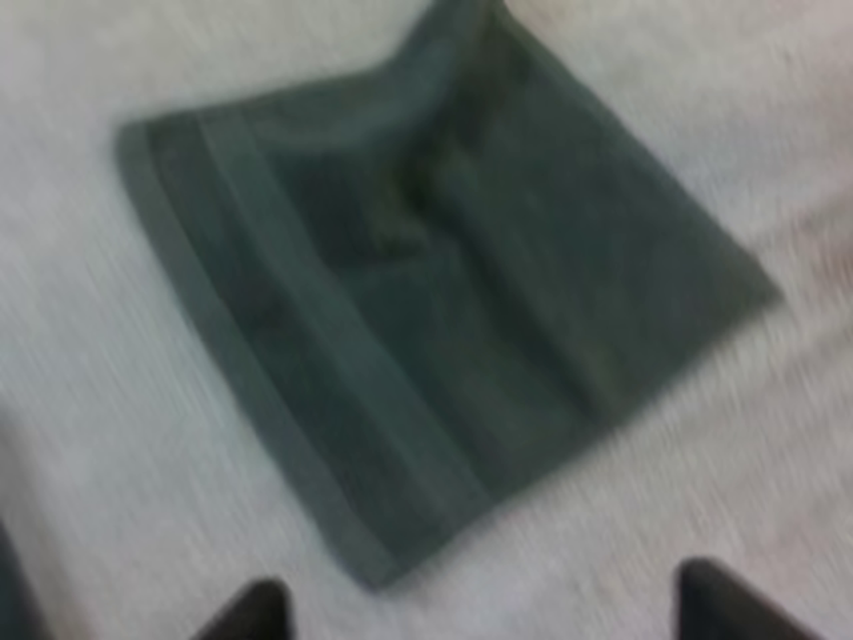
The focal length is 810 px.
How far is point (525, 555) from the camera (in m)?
0.344
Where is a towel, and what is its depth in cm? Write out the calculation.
Position in the image: (440, 282)
Opposite edges: (322, 82), (577, 452)
Size in the image = sqrt((577 - 322)^2 + (452 - 82)^2) = 449 px
Real size ≈ 22.7 cm
Distance from the camera = focal length * real size / size in the image = 810 * 22.7 / 449 = 41.0 cm
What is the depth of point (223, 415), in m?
0.343
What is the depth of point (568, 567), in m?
0.346
